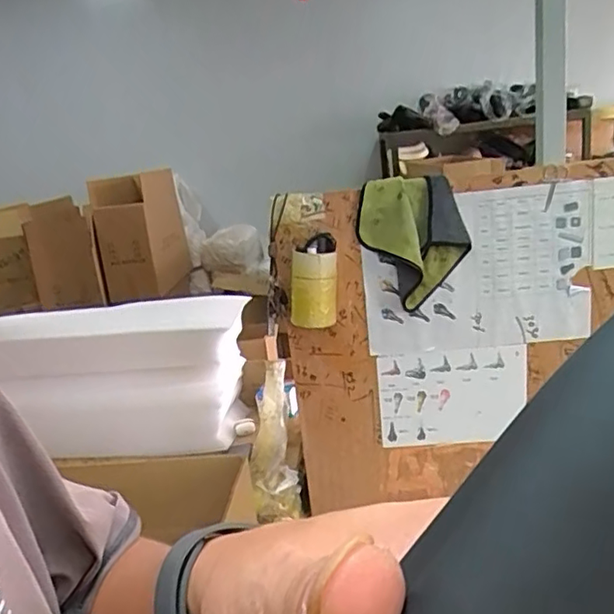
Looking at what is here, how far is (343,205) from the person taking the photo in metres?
1.03

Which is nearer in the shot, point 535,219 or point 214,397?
point 535,219

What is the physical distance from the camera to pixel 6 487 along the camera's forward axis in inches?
10.86

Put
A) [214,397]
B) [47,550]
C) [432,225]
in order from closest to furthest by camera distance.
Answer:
[47,550]
[432,225]
[214,397]

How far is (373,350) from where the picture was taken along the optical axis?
1.11 metres

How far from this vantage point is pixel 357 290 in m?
1.08

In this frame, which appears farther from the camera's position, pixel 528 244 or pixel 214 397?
pixel 214 397

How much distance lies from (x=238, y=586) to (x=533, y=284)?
3.270ft

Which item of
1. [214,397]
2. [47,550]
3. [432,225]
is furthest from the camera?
[214,397]

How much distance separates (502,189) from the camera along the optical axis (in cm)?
101.6

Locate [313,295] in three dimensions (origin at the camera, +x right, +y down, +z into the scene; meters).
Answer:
(0.012, -0.020, 1.020)

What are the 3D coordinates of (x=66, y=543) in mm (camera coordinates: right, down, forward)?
(-124, 122, 303)

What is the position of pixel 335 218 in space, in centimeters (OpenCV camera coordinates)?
(5.1, -15.8, 104.9)

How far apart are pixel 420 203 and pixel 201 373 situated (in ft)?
2.20

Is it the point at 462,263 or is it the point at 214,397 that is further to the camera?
the point at 214,397

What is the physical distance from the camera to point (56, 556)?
0.30 m

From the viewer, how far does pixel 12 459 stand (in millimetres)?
289

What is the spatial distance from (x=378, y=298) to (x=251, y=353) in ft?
2.27

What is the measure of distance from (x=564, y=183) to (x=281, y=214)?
0.49m

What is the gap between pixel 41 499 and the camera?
0.30m

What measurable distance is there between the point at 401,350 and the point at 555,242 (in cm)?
33.5

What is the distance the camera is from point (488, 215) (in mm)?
1011

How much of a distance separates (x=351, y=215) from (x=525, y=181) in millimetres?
300
